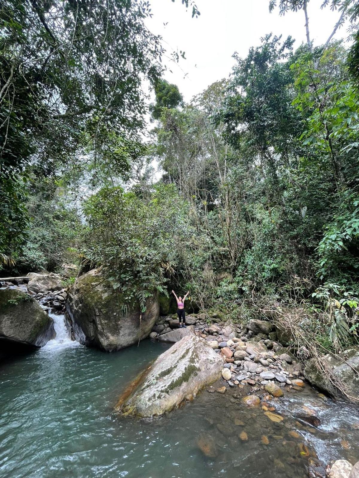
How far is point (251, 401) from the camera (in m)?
3.693
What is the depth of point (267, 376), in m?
4.234
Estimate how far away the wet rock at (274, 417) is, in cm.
329.3
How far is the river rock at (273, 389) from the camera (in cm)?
386.7
